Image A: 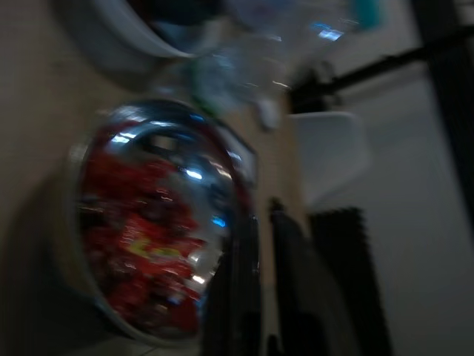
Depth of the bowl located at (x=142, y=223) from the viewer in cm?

25.5

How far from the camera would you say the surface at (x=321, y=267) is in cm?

8.1

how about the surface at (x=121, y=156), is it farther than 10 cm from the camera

yep

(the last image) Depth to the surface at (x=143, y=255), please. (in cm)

24.6

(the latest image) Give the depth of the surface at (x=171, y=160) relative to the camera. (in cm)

29.1

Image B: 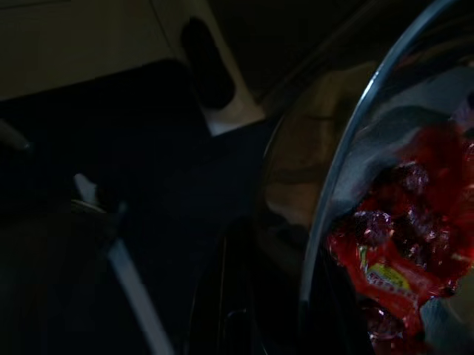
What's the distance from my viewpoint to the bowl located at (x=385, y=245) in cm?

14.0

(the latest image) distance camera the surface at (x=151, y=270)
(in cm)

62.7

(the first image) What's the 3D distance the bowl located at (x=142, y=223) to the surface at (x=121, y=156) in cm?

5.9

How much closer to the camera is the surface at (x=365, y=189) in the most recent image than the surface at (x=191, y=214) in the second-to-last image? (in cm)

14.9

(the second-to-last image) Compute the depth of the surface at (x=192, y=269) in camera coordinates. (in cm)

27.3

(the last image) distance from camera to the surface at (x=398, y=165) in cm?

14.8

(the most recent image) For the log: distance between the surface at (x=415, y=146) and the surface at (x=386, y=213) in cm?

3.7

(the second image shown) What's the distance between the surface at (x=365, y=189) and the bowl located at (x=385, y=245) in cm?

2.8

